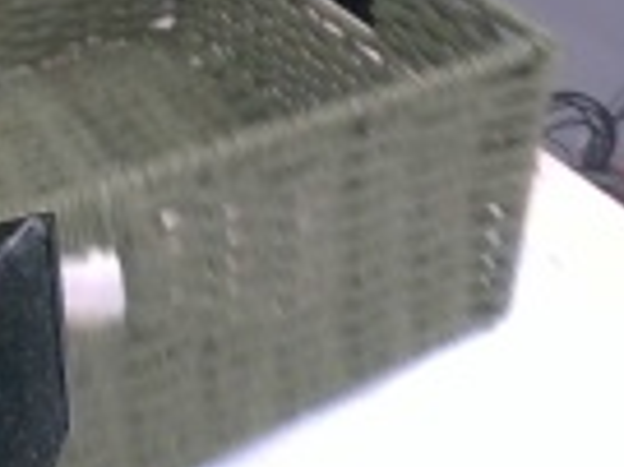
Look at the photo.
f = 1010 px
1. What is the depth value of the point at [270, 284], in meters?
Around 0.303 meters.
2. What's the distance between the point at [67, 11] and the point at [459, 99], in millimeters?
263 millimeters or so.
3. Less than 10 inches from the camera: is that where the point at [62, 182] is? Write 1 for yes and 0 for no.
0
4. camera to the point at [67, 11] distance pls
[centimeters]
Approximately 49.8 centimeters.
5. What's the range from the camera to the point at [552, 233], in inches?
It's roughly 17.1 inches from the lens.
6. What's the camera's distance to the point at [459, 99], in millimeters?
Roughly 306 millimeters from the viewpoint.
